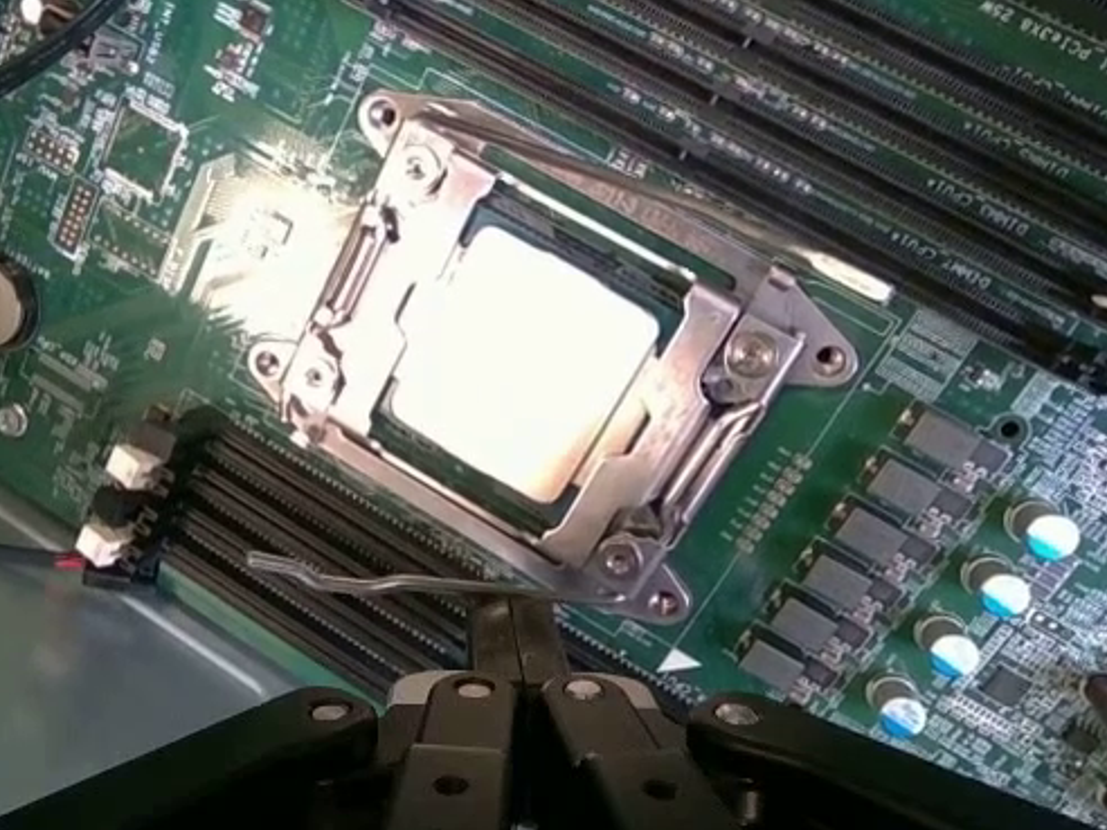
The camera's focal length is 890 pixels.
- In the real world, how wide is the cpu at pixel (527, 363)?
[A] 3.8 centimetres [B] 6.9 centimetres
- A
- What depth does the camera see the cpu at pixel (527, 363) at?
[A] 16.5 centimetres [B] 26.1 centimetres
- A
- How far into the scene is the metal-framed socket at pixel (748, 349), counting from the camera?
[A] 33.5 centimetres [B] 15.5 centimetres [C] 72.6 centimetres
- B
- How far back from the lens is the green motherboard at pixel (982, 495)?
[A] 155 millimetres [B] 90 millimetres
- A
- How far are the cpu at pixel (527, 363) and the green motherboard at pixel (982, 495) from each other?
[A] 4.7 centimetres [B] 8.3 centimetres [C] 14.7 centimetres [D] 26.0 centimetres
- B
